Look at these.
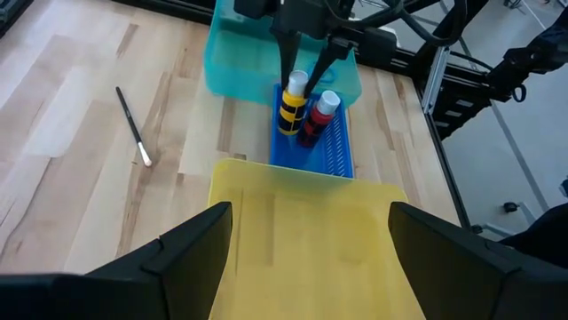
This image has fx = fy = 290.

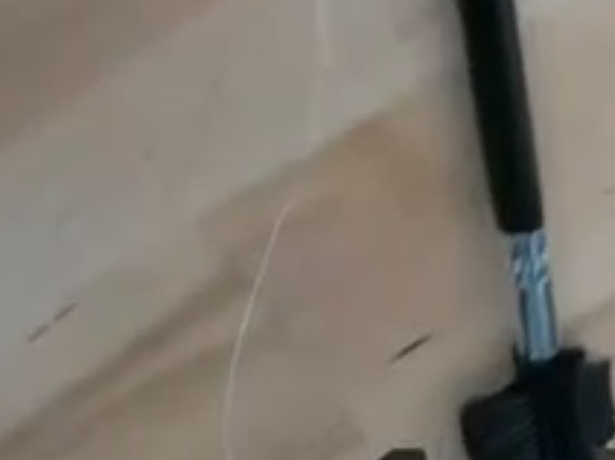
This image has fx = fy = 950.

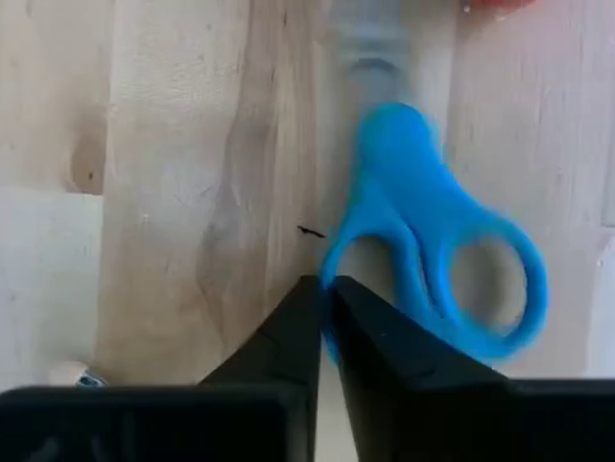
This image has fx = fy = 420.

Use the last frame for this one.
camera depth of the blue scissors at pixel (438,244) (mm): 96
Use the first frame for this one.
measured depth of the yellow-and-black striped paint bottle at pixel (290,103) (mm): 385
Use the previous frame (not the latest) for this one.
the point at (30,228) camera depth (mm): 104
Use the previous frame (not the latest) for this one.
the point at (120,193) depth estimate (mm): 104
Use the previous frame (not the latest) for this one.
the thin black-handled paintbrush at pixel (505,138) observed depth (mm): 108
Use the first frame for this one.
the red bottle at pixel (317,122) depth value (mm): 406
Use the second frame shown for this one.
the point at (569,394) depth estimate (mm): 129
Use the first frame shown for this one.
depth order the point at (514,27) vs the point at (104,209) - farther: point at (514,27)
